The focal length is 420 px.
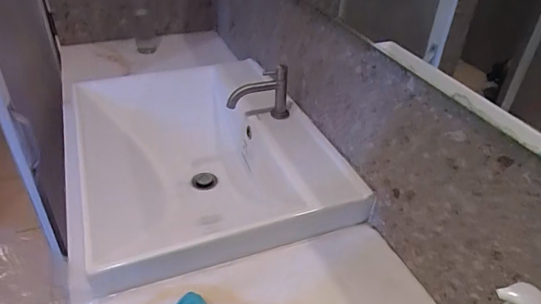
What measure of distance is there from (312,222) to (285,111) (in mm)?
330

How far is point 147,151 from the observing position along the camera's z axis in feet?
3.194

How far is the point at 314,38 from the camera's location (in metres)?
0.844

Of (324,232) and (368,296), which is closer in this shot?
(368,296)

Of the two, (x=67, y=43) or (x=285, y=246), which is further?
(x=67, y=43)

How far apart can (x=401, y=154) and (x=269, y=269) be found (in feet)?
0.913

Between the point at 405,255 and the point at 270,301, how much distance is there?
23.3 cm

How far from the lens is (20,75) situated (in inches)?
43.51

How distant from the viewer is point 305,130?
3.029 ft

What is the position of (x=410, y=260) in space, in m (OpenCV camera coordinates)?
(0.225, 0.174, 0.678)

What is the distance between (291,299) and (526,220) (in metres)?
0.341

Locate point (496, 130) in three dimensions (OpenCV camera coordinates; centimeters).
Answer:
(25.6, -2.4, 47.8)

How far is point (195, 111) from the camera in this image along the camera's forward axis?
97.2cm

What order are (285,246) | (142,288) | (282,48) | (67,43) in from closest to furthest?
(142,288) < (285,246) < (282,48) < (67,43)

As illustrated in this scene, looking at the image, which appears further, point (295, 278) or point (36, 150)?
point (36, 150)

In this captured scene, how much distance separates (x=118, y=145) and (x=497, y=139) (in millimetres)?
815

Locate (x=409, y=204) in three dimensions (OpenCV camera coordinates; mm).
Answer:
(216, 83, 657)

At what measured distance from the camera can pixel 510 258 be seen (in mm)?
493

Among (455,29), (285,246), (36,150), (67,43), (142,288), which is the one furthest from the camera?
(455,29)

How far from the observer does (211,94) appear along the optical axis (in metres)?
0.966

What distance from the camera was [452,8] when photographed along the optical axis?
4.505 ft

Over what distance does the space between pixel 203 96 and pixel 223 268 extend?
1.409 ft

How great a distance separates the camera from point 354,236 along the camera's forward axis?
29.84 inches
